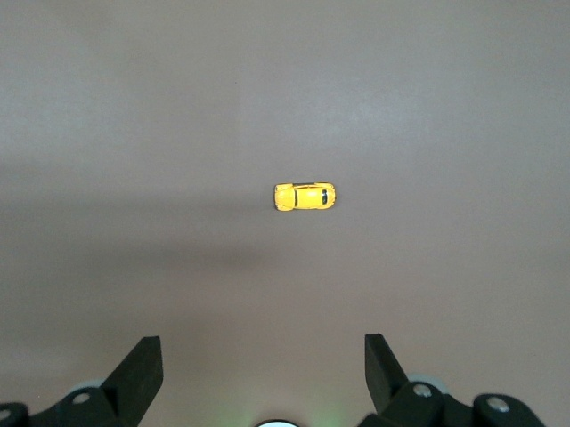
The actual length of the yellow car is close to 10.3 cm.
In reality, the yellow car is 4.3 cm wide.
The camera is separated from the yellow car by 58.1 cm.
